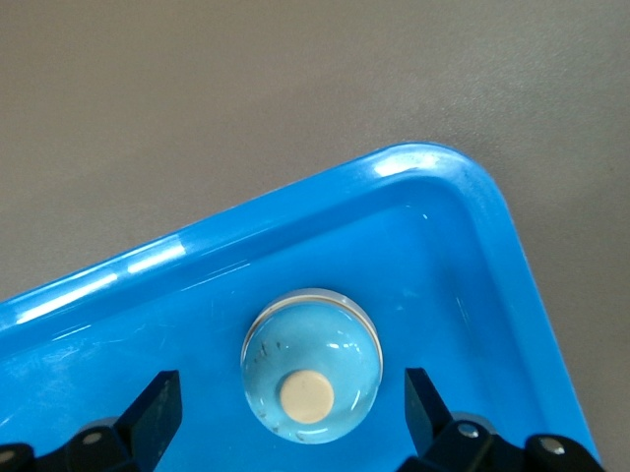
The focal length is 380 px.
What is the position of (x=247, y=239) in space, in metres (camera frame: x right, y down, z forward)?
(-0.028, 0.001, 0.153)

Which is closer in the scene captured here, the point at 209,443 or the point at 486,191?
the point at 486,191

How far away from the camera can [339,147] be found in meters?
0.179

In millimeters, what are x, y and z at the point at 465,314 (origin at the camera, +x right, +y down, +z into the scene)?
(69, 36, 176)

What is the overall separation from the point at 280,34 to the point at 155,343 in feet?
0.528

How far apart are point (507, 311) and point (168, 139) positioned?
16.8 centimetres

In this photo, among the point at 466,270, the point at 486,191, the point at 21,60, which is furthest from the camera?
the point at 21,60

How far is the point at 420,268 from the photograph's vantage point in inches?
6.96

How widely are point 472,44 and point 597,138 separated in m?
0.071

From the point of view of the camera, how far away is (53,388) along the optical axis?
192mm

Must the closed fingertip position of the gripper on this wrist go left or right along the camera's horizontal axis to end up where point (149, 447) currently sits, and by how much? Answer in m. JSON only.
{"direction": "left", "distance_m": 0.043}

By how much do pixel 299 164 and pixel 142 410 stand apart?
118mm

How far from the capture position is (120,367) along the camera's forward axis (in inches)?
7.48

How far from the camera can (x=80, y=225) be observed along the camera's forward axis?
189mm

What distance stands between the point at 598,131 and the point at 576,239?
5.0cm

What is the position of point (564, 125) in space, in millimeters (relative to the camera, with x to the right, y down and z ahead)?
(113, -51, 172)

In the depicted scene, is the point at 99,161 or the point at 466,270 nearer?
the point at 466,270

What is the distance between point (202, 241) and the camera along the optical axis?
151 mm

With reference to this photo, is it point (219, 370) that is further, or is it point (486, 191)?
point (219, 370)

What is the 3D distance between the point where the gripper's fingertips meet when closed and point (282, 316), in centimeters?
2.9

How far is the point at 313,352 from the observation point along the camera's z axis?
0.146 m

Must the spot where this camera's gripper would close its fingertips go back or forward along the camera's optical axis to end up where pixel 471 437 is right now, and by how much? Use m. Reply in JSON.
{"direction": "back", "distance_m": 0.064}

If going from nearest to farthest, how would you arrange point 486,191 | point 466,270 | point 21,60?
1. point 486,191
2. point 466,270
3. point 21,60

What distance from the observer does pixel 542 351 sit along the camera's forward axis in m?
0.145

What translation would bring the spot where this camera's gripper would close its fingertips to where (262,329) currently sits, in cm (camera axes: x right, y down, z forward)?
(-1.2, -2.2, -0.7)

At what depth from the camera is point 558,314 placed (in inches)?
6.98

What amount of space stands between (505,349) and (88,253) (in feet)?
0.655
